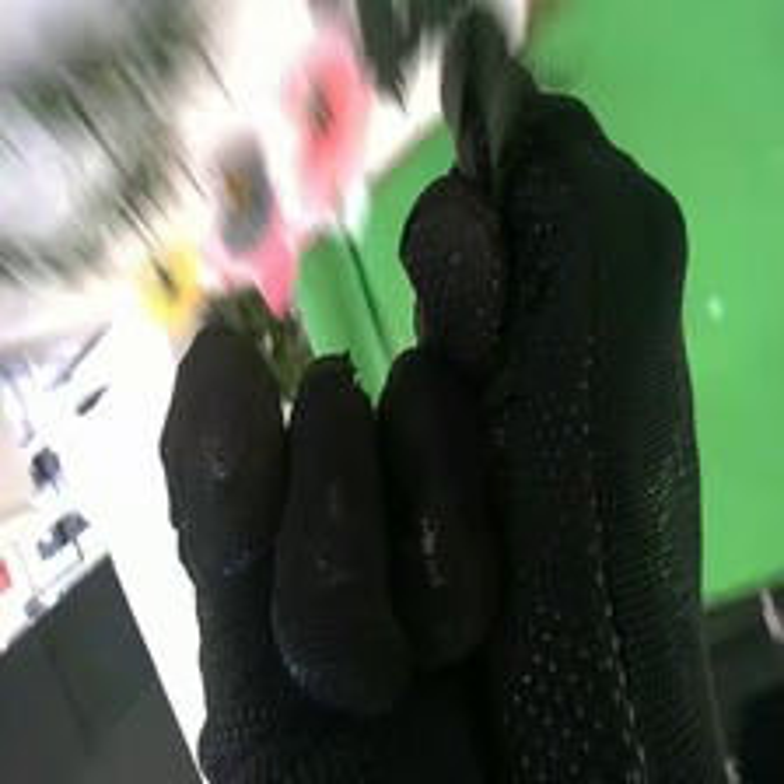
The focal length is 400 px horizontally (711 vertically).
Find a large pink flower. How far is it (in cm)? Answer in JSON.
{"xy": [327, 96], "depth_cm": 19.9}
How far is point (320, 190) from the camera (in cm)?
20.9
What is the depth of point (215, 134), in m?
0.180
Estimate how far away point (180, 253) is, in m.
0.241
